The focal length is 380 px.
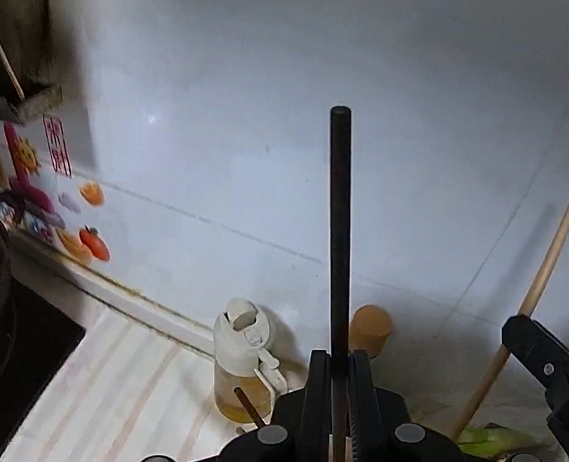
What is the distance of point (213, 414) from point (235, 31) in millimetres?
422

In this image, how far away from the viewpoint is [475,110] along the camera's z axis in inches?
8.11

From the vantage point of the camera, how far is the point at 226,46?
248 mm

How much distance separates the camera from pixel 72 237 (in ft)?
1.64

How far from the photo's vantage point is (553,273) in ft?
0.80

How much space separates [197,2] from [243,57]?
0.190ft

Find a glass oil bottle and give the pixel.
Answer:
(244, 366)

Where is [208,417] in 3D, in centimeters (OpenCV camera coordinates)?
(-10.2, 23.1, 42.8)

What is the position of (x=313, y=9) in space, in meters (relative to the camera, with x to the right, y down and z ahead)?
(0.014, -0.141, 0.209)

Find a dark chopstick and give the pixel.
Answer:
[340, 226]

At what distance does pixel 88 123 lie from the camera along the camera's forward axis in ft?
1.15

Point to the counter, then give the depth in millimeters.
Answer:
(119, 397), 428 millimeters

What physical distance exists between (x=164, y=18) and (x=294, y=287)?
27.4 cm

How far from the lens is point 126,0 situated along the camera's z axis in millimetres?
250

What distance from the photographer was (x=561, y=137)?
7.40 inches

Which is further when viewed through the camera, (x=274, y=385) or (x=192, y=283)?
(x=192, y=283)

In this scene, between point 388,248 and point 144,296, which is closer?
point 388,248

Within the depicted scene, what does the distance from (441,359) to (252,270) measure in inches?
8.59

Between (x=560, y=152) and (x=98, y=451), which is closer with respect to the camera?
(x=560, y=152)

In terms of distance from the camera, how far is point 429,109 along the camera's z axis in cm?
21.9
